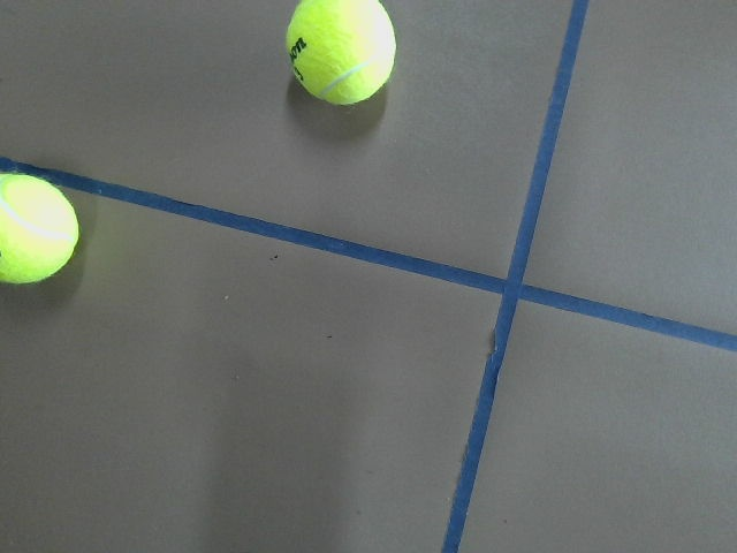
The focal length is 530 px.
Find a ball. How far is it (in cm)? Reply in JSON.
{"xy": [341, 45], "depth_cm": 30.3}
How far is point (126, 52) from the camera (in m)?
0.374
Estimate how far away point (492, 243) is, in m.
0.356
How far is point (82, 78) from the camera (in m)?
0.374
